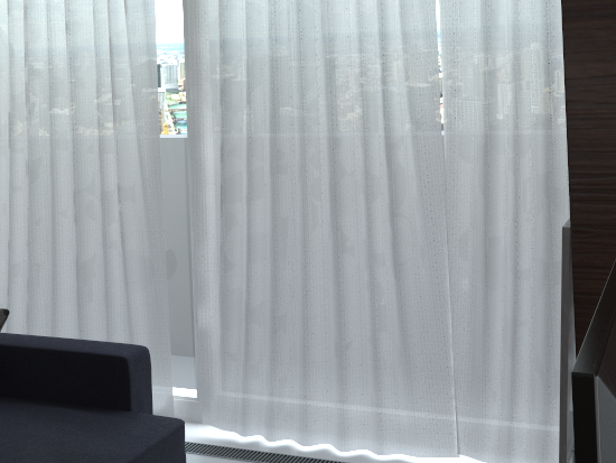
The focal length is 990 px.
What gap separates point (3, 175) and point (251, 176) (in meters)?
1.37

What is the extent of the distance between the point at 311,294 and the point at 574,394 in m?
3.37

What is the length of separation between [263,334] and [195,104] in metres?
1.03

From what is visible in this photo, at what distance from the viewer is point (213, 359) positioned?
4439 millimetres

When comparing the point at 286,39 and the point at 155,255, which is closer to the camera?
the point at 286,39

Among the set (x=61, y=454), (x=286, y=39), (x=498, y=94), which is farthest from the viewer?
(x=286, y=39)

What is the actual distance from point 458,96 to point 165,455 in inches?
67.4

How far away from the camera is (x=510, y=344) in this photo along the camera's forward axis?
395cm

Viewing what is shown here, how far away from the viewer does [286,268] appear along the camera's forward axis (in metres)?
4.23

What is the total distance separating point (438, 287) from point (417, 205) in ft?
1.07

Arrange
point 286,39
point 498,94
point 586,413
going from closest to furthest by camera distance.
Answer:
point 586,413, point 498,94, point 286,39

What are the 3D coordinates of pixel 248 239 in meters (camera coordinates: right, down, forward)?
(-0.26, 0.03, 4.26)

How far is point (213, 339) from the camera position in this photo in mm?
4430

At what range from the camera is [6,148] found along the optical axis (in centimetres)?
477

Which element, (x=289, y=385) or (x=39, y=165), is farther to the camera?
(x=39, y=165)

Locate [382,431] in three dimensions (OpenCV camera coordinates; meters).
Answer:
(0.29, 0.78, 4.17)

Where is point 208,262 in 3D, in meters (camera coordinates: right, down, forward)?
(-0.43, 0.13, 4.38)

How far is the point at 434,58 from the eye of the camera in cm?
386

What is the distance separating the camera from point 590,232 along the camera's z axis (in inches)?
83.5

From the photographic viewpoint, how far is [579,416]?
0.85 m

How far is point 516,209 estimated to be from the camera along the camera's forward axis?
384cm

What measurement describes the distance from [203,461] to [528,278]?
1.50 m

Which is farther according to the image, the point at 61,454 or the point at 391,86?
the point at 391,86
